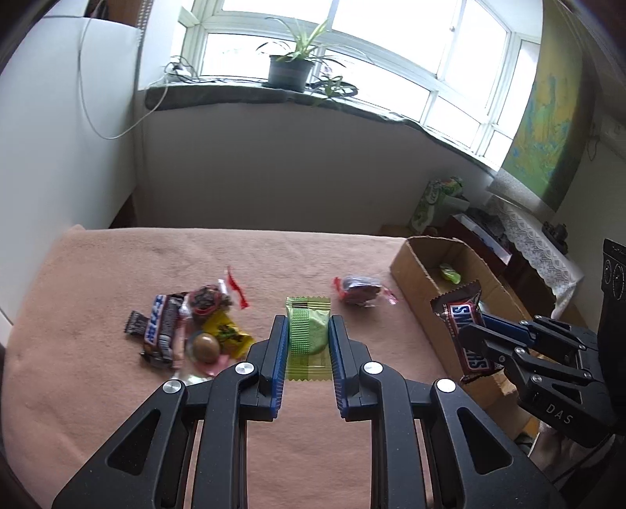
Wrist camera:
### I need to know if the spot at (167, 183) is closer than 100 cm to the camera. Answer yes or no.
yes

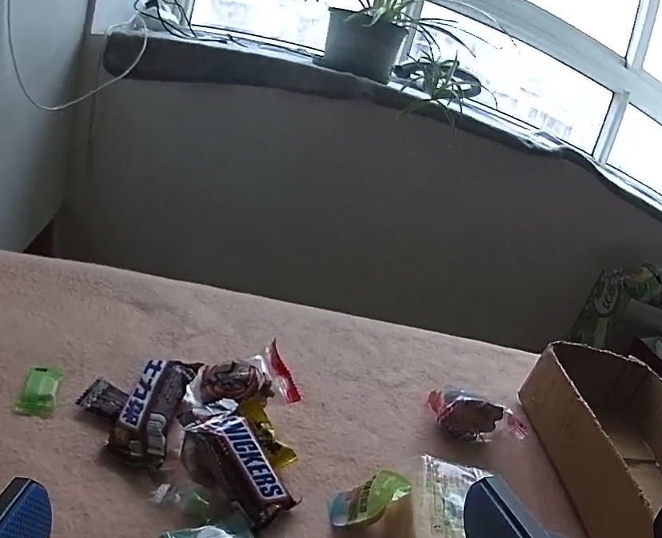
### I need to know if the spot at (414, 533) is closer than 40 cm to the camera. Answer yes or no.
yes

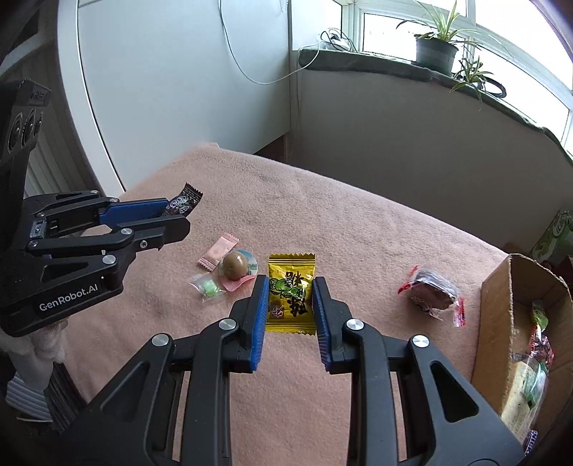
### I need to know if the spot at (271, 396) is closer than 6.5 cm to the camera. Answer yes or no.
no

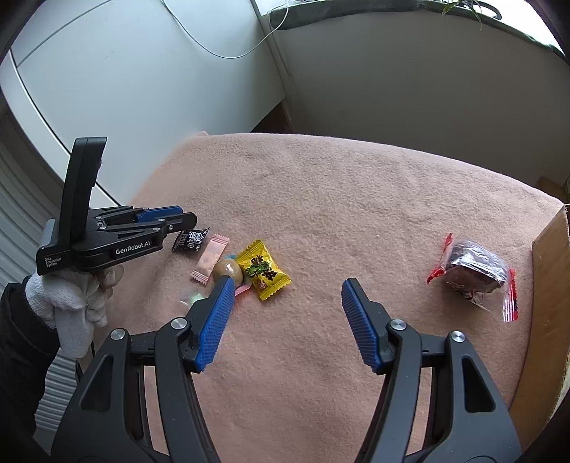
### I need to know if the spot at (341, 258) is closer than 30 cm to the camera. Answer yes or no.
yes

